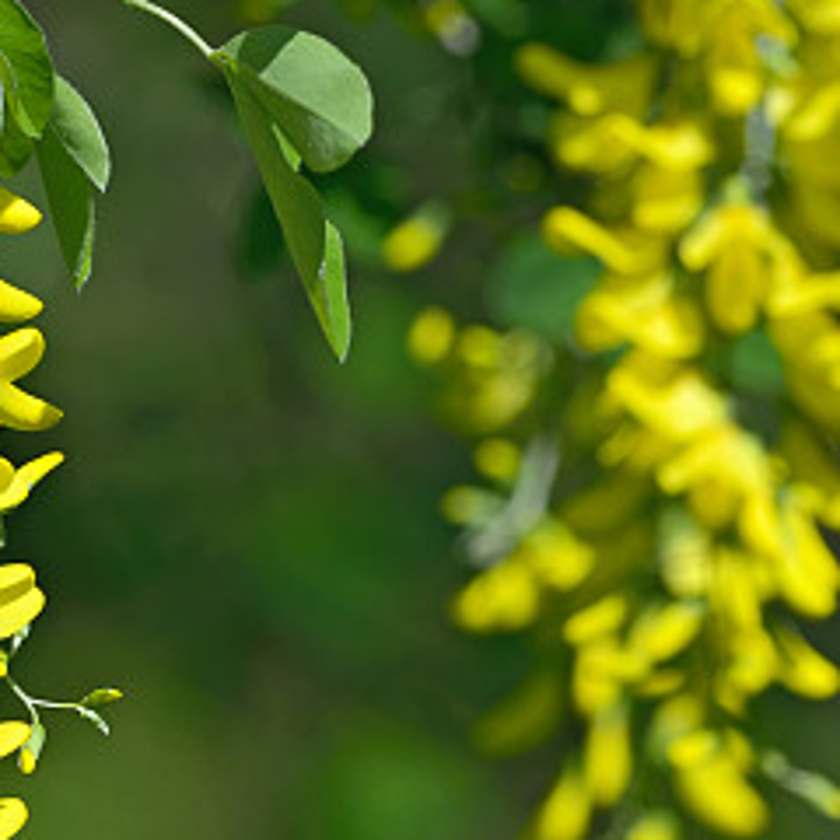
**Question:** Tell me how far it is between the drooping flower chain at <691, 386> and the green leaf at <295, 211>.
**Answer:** approx. 6.9 in

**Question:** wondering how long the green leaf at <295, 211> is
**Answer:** approx. 1.6 in

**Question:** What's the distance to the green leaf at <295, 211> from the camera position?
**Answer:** approx. 22.1 in

